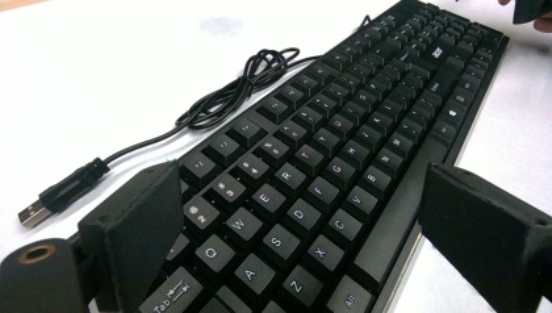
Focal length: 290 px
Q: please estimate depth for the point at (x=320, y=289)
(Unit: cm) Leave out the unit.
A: 12.4
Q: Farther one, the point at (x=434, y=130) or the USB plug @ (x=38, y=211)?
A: point at (x=434, y=130)
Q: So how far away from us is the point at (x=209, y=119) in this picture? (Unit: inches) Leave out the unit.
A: 7.8
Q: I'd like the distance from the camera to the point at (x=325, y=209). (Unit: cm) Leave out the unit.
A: 15.1
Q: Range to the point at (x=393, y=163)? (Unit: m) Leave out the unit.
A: 0.174
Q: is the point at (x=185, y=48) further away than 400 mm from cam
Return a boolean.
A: False
